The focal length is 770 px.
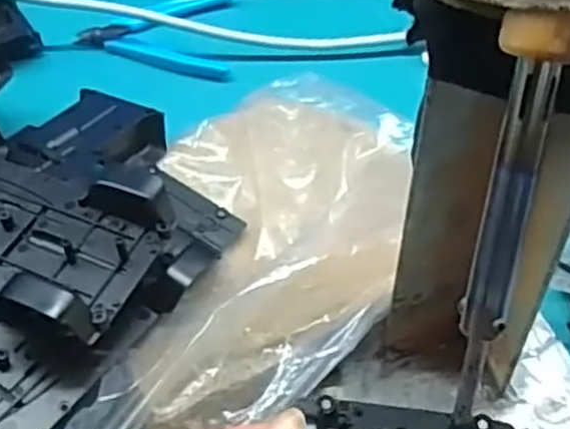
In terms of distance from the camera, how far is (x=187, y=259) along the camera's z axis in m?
0.35

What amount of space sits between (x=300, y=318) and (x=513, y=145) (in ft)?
0.52

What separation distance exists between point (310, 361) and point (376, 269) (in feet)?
0.18

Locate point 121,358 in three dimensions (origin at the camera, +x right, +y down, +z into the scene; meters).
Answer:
(-0.070, 0.062, 0.328)

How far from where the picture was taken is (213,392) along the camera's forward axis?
325 millimetres

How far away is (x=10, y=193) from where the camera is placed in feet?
1.16

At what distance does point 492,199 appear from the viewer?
0.724 feet

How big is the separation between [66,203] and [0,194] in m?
0.03

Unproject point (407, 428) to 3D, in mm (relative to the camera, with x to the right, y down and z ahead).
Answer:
(41, 72, 266)

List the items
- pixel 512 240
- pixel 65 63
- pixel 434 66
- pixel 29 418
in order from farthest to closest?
pixel 65 63 > pixel 29 418 > pixel 434 66 > pixel 512 240

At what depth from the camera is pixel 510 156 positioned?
0.707 feet

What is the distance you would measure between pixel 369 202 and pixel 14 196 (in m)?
0.17

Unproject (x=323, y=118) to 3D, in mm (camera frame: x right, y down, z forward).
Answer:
(20, -51, 413)

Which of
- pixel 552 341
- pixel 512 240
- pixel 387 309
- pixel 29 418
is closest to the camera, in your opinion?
pixel 512 240

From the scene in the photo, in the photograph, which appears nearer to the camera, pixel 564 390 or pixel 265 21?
pixel 564 390

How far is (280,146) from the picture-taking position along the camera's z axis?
39.9cm

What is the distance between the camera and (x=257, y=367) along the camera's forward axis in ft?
1.09

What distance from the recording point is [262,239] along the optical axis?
36.7 centimetres

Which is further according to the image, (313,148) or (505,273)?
(313,148)

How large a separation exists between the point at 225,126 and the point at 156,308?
4.61 inches

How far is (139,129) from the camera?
0.42 meters

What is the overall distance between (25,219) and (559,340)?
0.837 ft

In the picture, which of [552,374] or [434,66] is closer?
[434,66]
